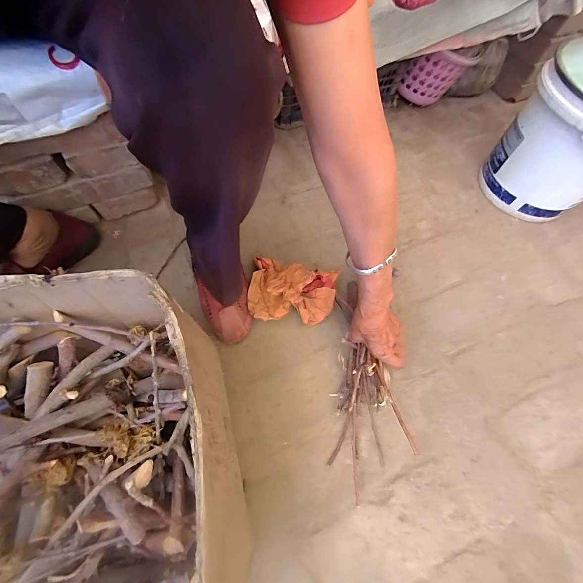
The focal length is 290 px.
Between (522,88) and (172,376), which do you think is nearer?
(172,376)

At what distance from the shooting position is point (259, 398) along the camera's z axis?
49.6 centimetres

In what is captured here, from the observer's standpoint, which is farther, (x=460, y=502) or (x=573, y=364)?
(x=573, y=364)

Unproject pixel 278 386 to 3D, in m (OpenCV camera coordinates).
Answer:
(-0.023, 0.164, 0.506)

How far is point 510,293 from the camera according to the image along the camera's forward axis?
0.615 metres

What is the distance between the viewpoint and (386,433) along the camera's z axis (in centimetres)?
49.9

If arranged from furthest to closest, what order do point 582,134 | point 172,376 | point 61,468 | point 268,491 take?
1. point 582,134
2. point 268,491
3. point 172,376
4. point 61,468

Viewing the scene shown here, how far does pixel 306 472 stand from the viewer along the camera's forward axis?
45.3cm

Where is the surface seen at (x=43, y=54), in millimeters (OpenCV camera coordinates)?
(-316, -301, 373)

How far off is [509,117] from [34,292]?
1.188 meters

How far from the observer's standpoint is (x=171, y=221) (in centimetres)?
63.5

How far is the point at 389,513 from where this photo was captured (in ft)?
1.429

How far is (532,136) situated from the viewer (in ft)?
1.949

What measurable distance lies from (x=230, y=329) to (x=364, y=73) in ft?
1.340

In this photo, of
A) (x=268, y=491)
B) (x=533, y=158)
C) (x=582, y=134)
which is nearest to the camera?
(x=268, y=491)

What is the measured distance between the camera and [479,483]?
458 mm

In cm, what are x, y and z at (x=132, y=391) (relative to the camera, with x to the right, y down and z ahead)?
(-19.2, 12.1, 35.5)

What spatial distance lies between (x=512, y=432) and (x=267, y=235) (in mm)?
577

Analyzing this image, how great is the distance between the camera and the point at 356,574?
15.92 inches

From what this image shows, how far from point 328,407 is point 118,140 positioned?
57.5cm

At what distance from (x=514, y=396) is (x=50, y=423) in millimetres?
689

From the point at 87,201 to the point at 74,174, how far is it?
0.060 metres

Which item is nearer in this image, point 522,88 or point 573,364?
point 573,364
